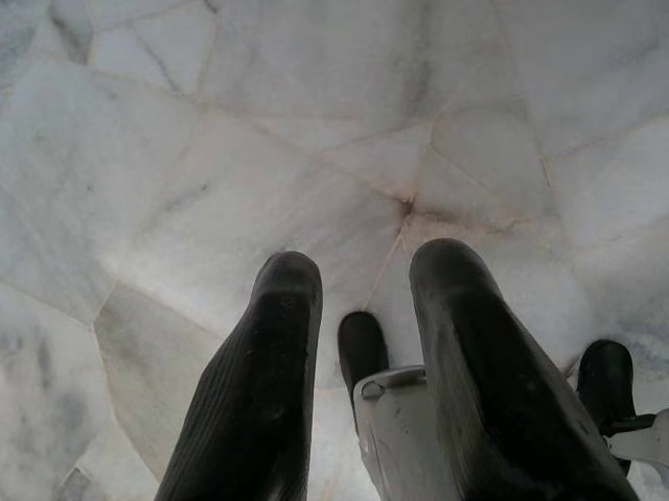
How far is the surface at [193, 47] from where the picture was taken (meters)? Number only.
0.695
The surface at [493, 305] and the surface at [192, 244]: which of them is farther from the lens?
surface at [192, 244]
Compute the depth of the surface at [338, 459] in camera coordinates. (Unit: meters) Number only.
0.623
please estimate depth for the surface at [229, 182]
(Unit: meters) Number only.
0.669
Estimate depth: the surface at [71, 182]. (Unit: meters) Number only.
0.690
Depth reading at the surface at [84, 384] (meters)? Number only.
0.664
